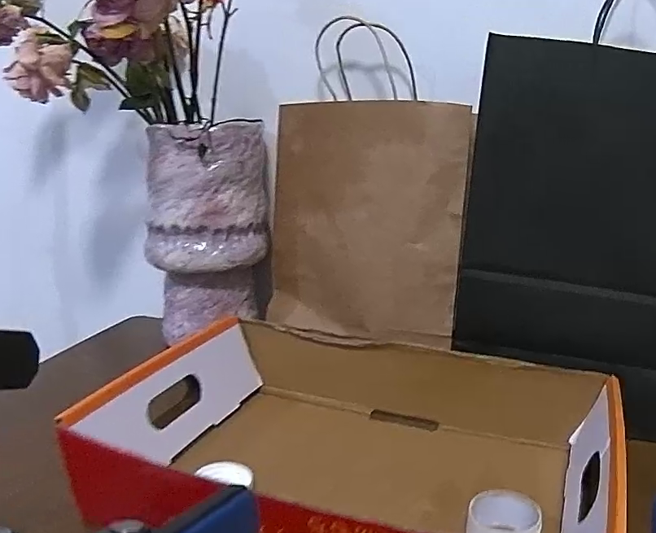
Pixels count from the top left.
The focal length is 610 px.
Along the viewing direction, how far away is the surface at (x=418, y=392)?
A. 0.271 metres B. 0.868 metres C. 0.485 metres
C
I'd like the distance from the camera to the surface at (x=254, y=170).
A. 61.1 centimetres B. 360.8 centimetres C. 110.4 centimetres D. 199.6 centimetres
A
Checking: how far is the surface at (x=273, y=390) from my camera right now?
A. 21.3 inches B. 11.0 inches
A
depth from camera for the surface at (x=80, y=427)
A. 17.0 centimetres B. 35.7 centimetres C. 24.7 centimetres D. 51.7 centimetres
B
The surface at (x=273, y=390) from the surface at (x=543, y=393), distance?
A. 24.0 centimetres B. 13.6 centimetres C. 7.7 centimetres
A
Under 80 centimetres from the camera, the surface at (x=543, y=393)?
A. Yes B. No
A
